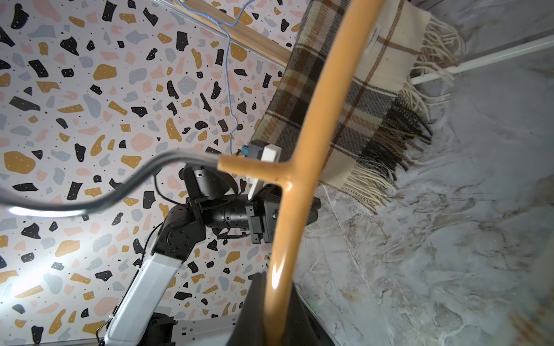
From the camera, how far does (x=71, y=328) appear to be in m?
0.587

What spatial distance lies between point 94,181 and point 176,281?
1.338 ft

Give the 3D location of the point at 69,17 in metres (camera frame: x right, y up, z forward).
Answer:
(-0.560, 0.396, 0.533)

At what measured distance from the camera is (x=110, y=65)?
1.898ft

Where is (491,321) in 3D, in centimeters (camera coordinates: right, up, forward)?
(26.8, -17.1, 23.7)

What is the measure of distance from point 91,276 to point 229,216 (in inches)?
23.89

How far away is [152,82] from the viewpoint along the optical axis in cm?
62.2

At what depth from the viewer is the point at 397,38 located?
384 mm

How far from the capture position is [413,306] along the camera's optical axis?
1.055 ft

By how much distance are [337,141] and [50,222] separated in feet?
2.690

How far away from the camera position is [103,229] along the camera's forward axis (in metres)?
0.608

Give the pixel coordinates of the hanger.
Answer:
(302, 167)

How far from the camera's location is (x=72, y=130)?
565 millimetres

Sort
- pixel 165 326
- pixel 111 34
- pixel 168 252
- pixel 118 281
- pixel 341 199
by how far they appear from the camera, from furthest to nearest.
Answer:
pixel 118 281 → pixel 111 34 → pixel 341 199 → pixel 165 326 → pixel 168 252

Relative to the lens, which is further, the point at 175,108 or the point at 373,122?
the point at 175,108

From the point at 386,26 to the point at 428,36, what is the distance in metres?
0.081

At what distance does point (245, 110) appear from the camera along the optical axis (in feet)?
2.427

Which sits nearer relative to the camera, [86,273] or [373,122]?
[373,122]
